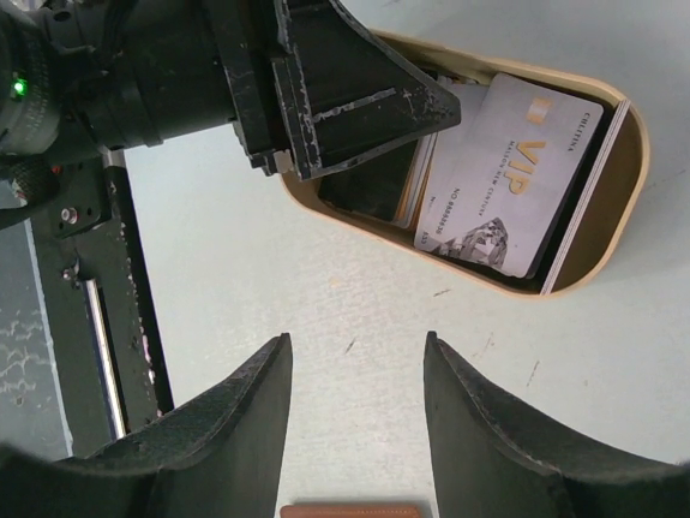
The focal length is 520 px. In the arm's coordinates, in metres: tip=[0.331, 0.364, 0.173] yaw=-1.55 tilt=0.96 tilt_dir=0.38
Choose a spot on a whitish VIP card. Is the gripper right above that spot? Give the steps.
Whitish VIP card: pixel (490, 213)
Where the gripper would land: (485, 314)
Error right in the image ≈ 0.009 m
Error up in the image ≈ 0.052 m
Image right, in the arm's axes = (cos(yaw), sin(yaw)) = (cos(-1.55), sin(-1.55)) = (0.021, -1.000)
Image up, in the arm's axes = (-sin(yaw), cos(yaw)) = (1.000, 0.021)
Move = error right × image right + error up × image up = 0.009 × (0.021, -1.000) + 0.052 × (1.000, 0.021) = (0.052, -0.008) m
Goal = tip + move = (0.331, 0.364) + (0.052, -0.008) = (0.383, 0.356) m
Distance to move = √(0.052² + (-0.008)²) = 0.053 m
Lined up (within 0.02 m)? 0.053 ≥ 0.02, so no
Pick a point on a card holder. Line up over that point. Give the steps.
Card holder: pixel (592, 237)
Where the gripper would land: (485, 314)
Error right in the image ≈ 0.056 m
Error up in the image ≈ 0.039 m
Image right, in the arm's axes = (cos(yaw), sin(yaw)) = (cos(-1.55), sin(-1.55)) = (0.021, -1.000)
Image up, in the arm's axes = (-sin(yaw), cos(yaw)) = (1.000, 0.021)
Move = error right × image right + error up × image up = 0.056 × (0.021, -1.000) + 0.039 × (1.000, 0.021) = (0.040, -0.055) m
Goal = tip + move = (0.331, 0.364) + (0.040, -0.055) = (0.371, 0.309) m
Distance to move = √(0.040² + (-0.055)²) = 0.068 m
Lined up before the move (within 0.02 m)? 0.068 ≥ 0.02, so no
